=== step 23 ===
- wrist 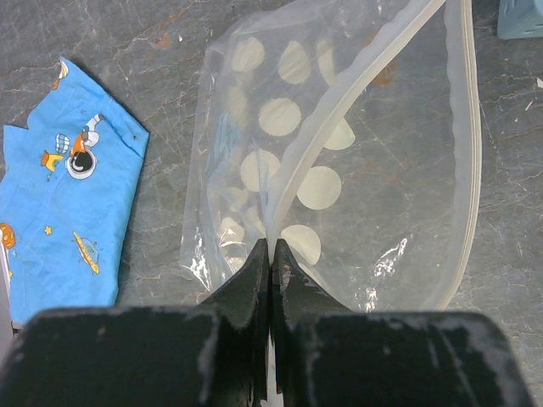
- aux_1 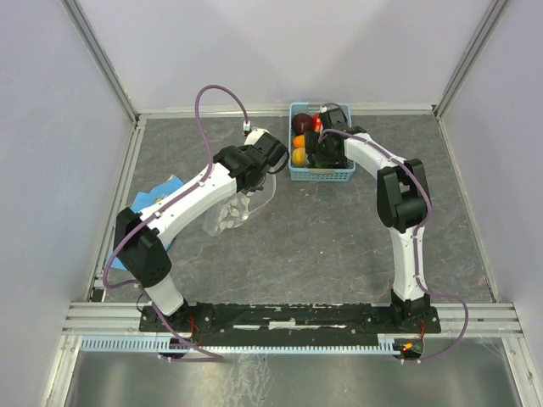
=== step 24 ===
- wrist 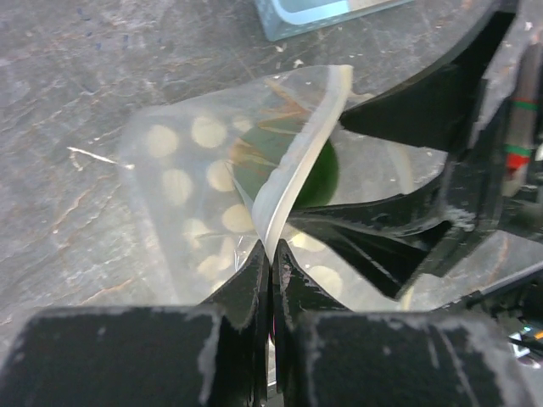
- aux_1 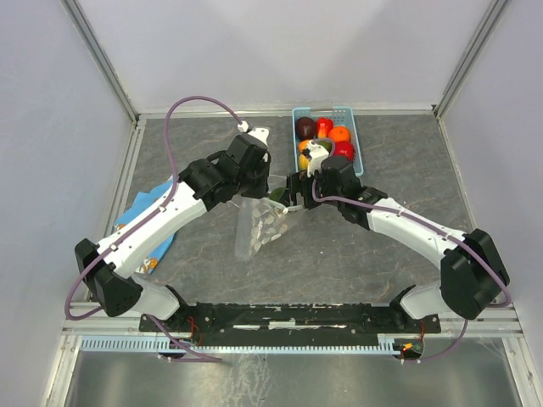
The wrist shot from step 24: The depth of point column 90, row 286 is 347 millimetres.
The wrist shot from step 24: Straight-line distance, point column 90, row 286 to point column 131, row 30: 266 millimetres.
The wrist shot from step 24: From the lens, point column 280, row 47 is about 361 millimetres away.
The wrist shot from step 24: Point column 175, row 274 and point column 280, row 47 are 275 millimetres apart.
